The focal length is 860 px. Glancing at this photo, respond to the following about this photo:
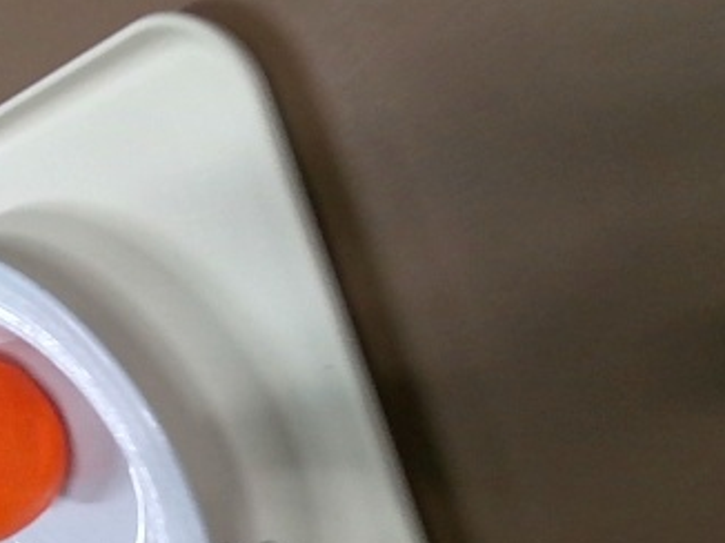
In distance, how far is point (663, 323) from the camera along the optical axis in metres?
0.22

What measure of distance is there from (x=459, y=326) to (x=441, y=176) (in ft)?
0.14

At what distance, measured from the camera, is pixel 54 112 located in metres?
0.30

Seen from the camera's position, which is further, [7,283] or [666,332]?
[7,283]

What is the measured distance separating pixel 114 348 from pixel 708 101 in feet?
0.70

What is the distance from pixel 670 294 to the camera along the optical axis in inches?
8.67

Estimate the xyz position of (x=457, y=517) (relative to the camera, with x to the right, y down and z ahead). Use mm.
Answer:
(29, 76, 268)

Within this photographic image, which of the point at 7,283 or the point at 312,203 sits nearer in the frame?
the point at 312,203

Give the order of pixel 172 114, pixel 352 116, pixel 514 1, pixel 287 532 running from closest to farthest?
pixel 514 1 < pixel 352 116 < pixel 172 114 < pixel 287 532

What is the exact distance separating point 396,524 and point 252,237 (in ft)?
0.33

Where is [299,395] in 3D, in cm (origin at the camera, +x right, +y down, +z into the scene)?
(-2.1, 4.0, 27.9)

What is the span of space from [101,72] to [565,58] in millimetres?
147

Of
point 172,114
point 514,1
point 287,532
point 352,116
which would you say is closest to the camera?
point 514,1

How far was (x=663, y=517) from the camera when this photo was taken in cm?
23.7

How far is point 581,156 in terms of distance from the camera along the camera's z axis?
221 millimetres

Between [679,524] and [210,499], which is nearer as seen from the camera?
[679,524]

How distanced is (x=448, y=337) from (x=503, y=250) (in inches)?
1.23

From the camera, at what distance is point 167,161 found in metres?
0.28

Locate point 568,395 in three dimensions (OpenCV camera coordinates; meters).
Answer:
(0.055, 0.034, 0.240)

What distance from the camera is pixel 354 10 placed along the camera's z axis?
0.782 feet

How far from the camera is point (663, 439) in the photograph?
0.23 metres

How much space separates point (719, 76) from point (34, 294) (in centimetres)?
20.6

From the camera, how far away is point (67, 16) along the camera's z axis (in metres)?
0.29
